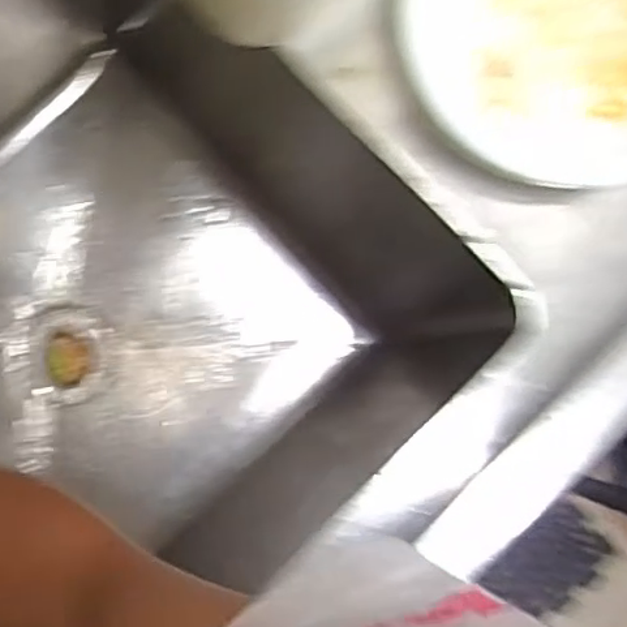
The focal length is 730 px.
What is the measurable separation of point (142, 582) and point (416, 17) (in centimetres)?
41.3

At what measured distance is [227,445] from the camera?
0.873 meters

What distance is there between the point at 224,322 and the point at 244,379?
0.072 m

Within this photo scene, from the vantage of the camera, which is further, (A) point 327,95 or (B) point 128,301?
(B) point 128,301

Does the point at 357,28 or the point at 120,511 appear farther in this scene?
the point at 120,511

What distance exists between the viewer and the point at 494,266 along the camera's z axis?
55.8 cm

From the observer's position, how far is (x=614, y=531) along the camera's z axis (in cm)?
143.3

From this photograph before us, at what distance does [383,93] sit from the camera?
0.560 m

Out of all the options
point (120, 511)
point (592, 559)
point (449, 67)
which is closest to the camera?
point (449, 67)

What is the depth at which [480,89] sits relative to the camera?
21.75 inches

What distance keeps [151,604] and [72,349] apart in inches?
22.74

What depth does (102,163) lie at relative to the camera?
0.849 meters

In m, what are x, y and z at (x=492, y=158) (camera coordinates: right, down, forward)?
(0.122, -0.110, 0.555)

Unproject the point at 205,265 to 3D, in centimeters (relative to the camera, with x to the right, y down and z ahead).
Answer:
(-13.1, -5.7, 86.2)

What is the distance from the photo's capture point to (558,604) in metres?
1.406

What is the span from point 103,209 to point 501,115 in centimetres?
48.8

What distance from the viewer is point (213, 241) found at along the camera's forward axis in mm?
865

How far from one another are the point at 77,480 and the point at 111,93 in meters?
0.461

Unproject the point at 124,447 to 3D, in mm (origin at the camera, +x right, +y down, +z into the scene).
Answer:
(-227, 161, 850)

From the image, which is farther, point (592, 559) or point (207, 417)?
point (592, 559)

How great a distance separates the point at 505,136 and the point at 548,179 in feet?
0.139

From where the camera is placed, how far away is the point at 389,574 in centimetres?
29.0

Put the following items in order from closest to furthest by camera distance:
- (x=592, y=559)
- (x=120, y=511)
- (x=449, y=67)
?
1. (x=449, y=67)
2. (x=120, y=511)
3. (x=592, y=559)
